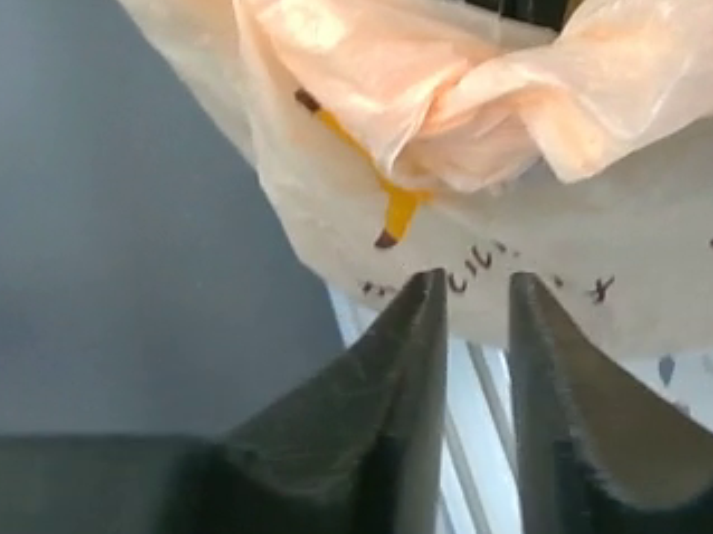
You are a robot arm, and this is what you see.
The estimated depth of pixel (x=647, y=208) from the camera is 21 centimeters.
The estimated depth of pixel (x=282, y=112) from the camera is 19 centimeters.
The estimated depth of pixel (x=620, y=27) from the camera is 15 centimeters.
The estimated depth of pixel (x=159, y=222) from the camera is 58 centimeters.
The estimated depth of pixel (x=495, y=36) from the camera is 17 centimeters.
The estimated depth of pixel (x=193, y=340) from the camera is 55 centimeters.
